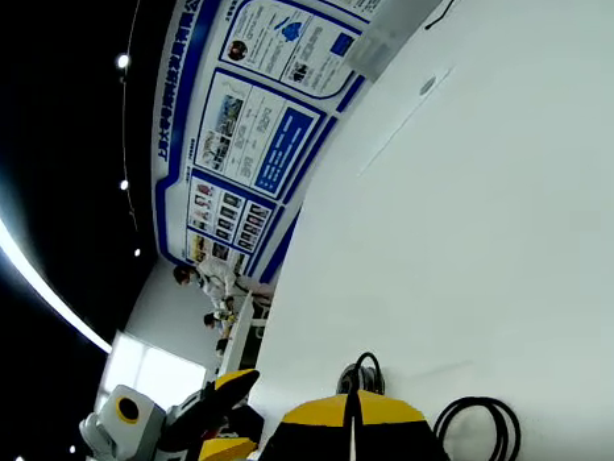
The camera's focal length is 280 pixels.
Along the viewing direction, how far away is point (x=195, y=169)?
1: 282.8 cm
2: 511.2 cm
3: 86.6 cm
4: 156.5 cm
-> 1
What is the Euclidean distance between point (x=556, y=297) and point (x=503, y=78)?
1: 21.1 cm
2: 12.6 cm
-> 1
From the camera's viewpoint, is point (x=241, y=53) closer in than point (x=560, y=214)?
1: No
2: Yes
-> 1
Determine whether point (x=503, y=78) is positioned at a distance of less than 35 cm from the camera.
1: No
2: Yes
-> 2
